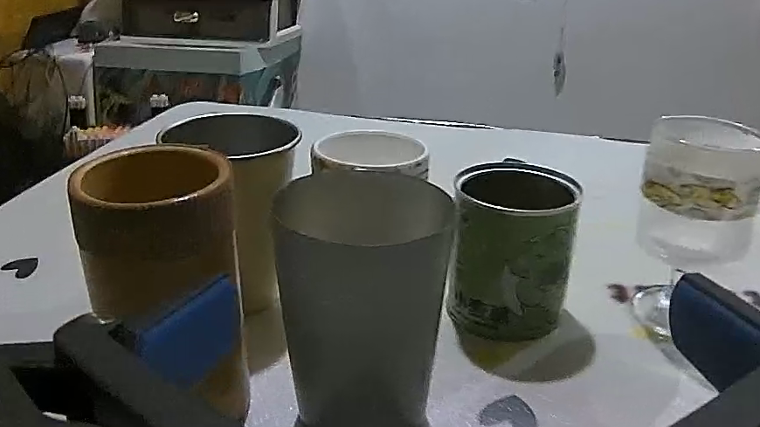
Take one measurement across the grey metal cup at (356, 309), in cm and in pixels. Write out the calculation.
Real size ~ 6.4 cm
Edge pixels: (280, 301), (440, 319)
Size in pixels = sqrt((440 - 280)**2 + (319 - 301)**2) = 161 px
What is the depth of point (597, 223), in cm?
51.6
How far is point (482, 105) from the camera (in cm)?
134.5
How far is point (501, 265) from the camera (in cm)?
34.3
